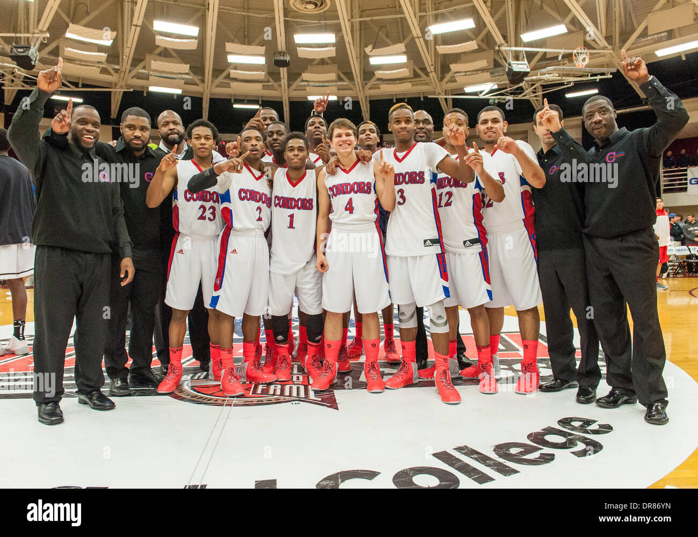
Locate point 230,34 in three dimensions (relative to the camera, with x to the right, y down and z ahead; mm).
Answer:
(-3799, -7470, 14414)

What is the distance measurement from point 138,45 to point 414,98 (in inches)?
394

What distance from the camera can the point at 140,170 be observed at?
375 centimetres

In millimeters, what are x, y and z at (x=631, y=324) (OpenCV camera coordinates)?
(3872, 763, 6191)

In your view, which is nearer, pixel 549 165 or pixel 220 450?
pixel 220 450

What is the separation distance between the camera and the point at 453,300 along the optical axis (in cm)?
379

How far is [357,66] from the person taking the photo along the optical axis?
14.9 meters

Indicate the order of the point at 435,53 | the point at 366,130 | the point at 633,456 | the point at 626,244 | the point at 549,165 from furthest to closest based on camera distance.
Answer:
the point at 435,53, the point at 366,130, the point at 549,165, the point at 626,244, the point at 633,456

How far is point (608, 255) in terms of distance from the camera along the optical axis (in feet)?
9.82

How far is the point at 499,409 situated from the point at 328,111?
15865mm

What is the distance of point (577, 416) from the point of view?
9.40 ft

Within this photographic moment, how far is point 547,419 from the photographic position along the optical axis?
111 inches

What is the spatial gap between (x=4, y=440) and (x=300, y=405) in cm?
173

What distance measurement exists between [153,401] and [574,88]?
55.6ft

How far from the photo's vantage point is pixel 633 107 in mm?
15359

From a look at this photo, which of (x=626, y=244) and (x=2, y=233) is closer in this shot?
(x=626, y=244)

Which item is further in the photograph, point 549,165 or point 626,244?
point 549,165

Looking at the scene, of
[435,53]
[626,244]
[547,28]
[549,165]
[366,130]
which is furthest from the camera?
[435,53]

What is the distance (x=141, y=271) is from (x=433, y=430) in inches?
103

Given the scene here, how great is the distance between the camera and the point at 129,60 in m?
13.8

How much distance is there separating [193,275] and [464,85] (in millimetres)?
14172

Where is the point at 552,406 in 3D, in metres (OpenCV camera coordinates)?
(1.39, 0.94, 3.08)

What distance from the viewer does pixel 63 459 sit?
2297mm
